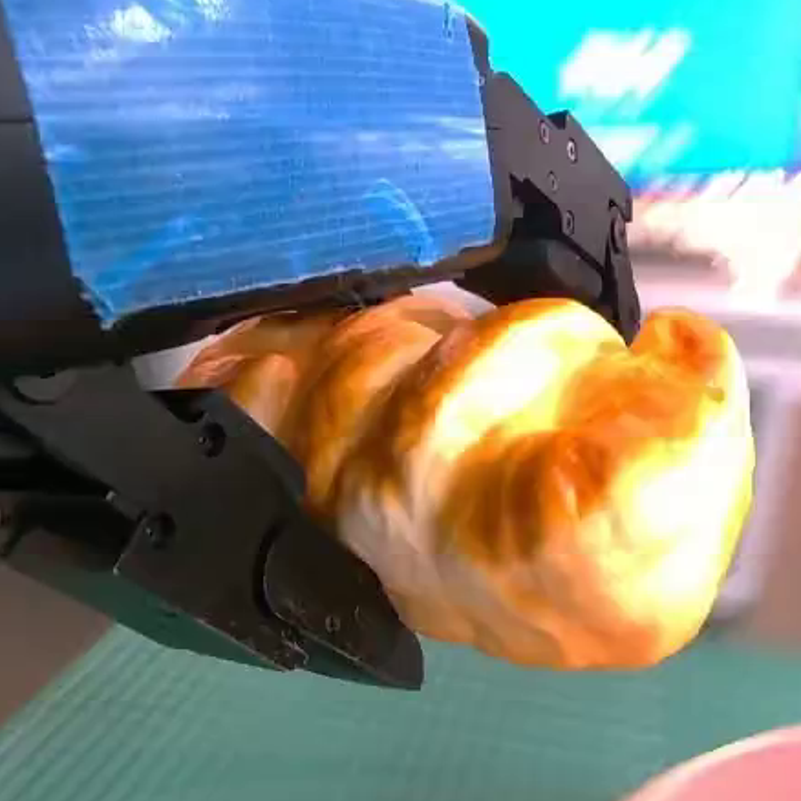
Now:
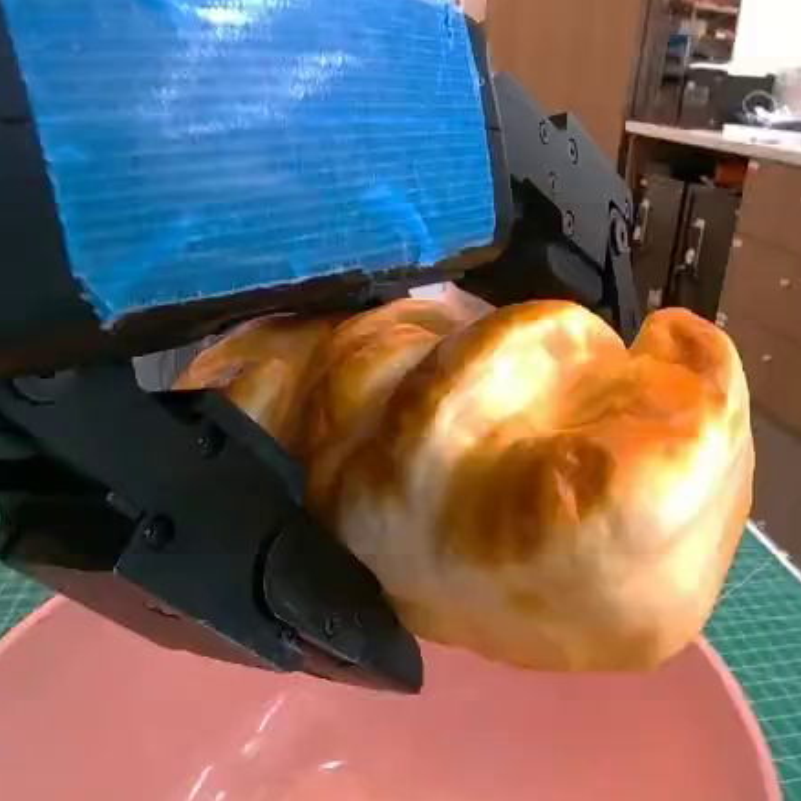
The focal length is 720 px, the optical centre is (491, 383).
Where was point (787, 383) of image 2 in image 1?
out of view
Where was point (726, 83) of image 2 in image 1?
out of view
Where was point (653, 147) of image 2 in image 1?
out of view
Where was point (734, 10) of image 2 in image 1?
out of view
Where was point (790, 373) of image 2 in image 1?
out of view
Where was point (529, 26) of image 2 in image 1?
out of view
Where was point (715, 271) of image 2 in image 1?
out of view
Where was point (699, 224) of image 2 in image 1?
out of view
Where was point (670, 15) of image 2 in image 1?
out of view
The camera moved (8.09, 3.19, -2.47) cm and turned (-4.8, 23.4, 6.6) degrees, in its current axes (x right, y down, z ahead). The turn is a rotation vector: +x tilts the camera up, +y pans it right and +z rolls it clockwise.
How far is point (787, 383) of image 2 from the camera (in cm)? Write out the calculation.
In image 1: out of view, so can't triangulate
Depth by eye ≈ 221.0 cm
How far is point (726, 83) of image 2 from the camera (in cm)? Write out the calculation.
In image 1: out of view, so can't triangulate
Depth by eye ≈ 299.0 cm
